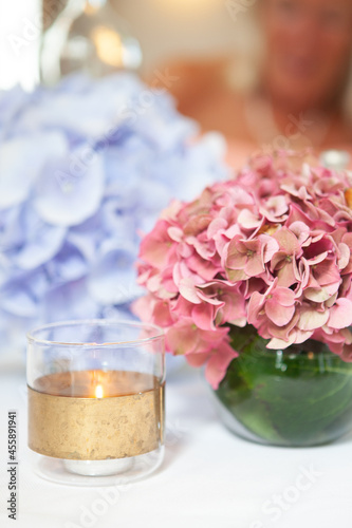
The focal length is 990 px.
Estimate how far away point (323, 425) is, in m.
0.55
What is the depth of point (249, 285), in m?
0.53
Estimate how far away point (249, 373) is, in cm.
55.7
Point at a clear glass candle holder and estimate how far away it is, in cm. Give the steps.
Position in the image: (95, 400)
Edges: (95, 320), (97, 485)
Size in the image = √((97 - 95)² + (485 - 320)²) = 165 px
True size ≈ 8.7 cm
Depth = focal length × true size / size in the image = 990 × 8.7 / 165 = 52.2 cm
